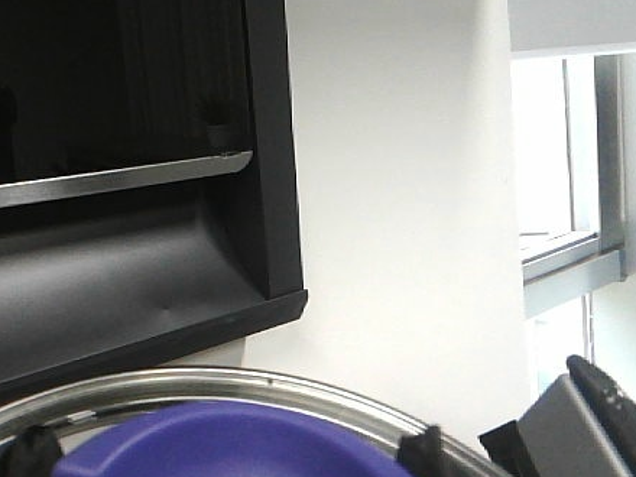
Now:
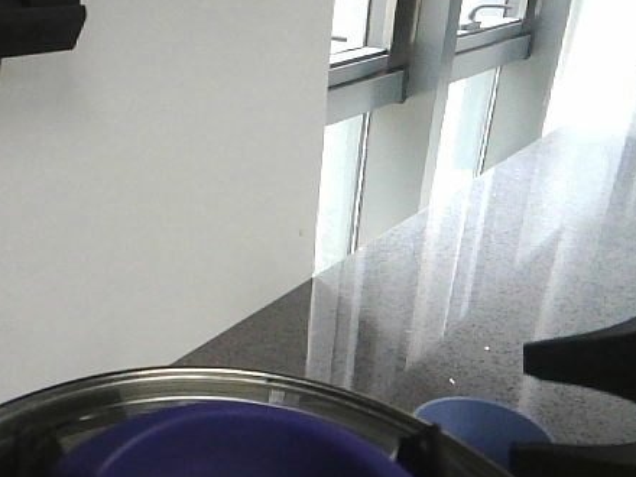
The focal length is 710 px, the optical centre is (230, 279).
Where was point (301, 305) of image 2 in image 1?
out of view
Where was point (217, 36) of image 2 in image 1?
[412, 277]
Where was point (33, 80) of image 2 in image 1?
[270, 337]
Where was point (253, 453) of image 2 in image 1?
moved
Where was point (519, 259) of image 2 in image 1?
out of view
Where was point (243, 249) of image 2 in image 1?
hidden
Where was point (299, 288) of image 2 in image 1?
out of view
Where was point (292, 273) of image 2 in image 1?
hidden
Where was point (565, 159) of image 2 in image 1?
out of view
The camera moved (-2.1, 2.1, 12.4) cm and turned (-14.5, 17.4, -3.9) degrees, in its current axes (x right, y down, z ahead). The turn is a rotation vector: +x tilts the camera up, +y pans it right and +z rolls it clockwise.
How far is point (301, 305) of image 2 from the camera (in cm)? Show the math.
In image 1: out of view, so can't triangulate
Estimated depth ≈ 77.9 cm
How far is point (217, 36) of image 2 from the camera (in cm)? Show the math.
In image 1: (412, 277)
Lens distortion: small
Corrected for the turn = (412, 277) rotated by (14.5, -17.4, 3.9) degrees = (200, 100)
Parallax in y = 100 - 36 = 64 px
Pixels from centre = 100 - 279 = -179 px
Depth = (focal length × move down - pixels from centre × move ahead) / parallax = (710 × 2.1 - (-179) × 12.4) / 64 = (1491 - (-2219.6)) / 64 = 3710.6 / 64 = 58.0 cm
